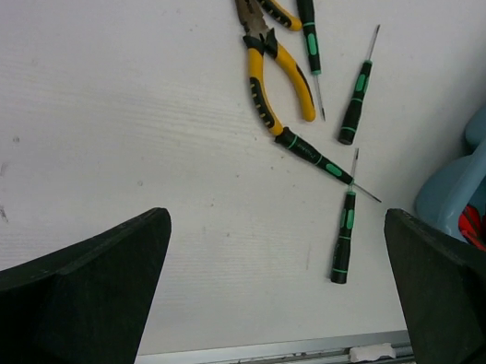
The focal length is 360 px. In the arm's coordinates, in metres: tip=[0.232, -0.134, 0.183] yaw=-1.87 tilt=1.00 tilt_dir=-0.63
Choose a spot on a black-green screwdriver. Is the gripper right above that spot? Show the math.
Black-green screwdriver: pixel (340, 261)
Spot straight below the gripper: (189, 201)
Gap right in the image ≈ 0.152 m
Gap up in the image ≈ -0.065 m
Image right, in the arm's axes = (cos(yaw), sin(yaw)) = (cos(-1.87), sin(-1.87)) = (-0.295, -0.956)
Image up, in the arm's axes = (-sin(yaw), cos(yaw)) = (0.956, -0.295)
Move = gap right × image right + gap up × image up = 0.152 × (-0.295, -0.956) + (-0.065) × (0.956, -0.295) = (-0.107, -0.126) m
Target = tip + move = (0.232, -0.134) + (-0.107, -0.126) = (0.125, -0.260) m
Length of the move = √((-0.107)² + (-0.126)²) = 0.165 m
Lined up (within 0.02 m)? 0.165 ≥ 0.02, so no
